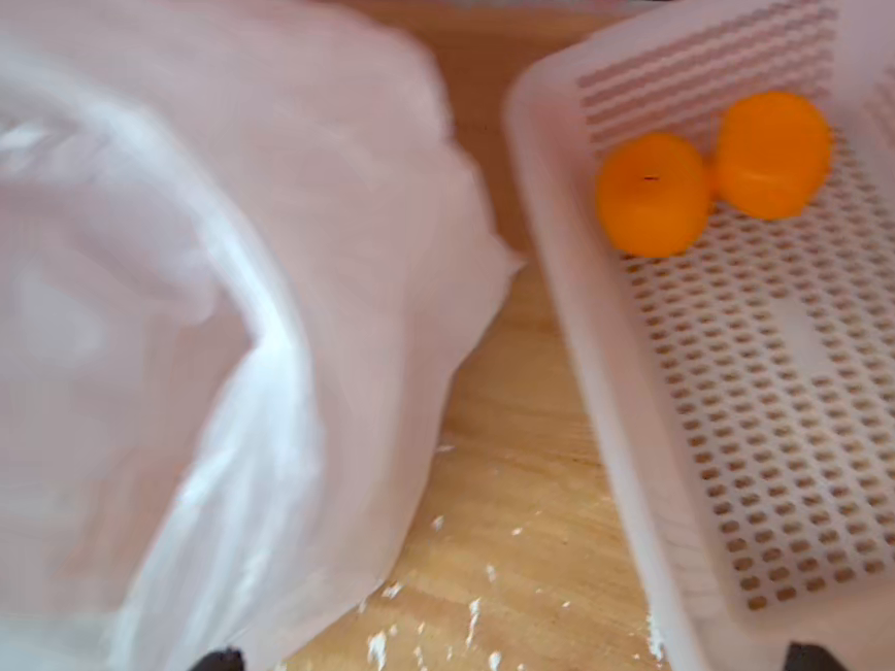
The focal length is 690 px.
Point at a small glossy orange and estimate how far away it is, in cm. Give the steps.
Location: (774, 141)
Edge pixels: (716, 149), (829, 161)
Apparent size = √((829 − 716)² + (161 − 149)²) = 114 px
Real size ≈ 6.6 cm
Distance = focal length × real size / apparent size = 690 × 6.6 / 114 = 39.9 cm
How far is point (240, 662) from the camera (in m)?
0.094
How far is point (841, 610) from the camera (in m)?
0.357
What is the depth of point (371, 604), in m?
0.412
